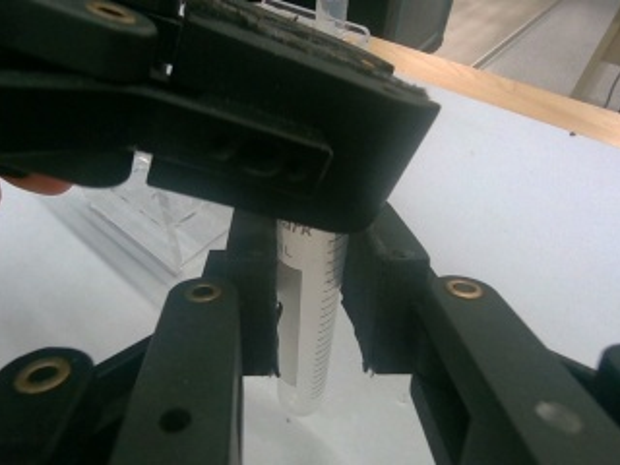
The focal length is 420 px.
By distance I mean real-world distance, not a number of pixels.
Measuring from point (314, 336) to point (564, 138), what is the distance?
0.903 ft

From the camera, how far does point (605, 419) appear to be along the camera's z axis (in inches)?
2.19

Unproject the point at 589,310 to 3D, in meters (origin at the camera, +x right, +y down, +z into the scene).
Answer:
(0.130, 0.037, 0.206)

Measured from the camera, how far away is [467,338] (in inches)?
2.74

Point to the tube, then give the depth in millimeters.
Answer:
[309, 320], 111 millimeters

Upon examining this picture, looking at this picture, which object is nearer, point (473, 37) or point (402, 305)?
point (402, 305)

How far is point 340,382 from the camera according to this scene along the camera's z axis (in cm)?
17.2

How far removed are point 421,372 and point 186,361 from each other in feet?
0.166

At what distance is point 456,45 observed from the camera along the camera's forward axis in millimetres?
2093

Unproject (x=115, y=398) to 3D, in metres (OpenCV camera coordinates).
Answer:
(-0.033, 0.028, 0.069)

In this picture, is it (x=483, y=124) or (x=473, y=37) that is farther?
(x=473, y=37)

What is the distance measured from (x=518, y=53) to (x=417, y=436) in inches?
91.95

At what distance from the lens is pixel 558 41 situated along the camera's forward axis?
7.226ft

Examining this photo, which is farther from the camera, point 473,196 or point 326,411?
point 473,196

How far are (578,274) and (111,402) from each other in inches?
8.94

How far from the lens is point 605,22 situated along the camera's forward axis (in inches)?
95.20

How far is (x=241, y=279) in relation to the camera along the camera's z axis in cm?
8.4

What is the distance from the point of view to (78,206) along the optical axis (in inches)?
9.07
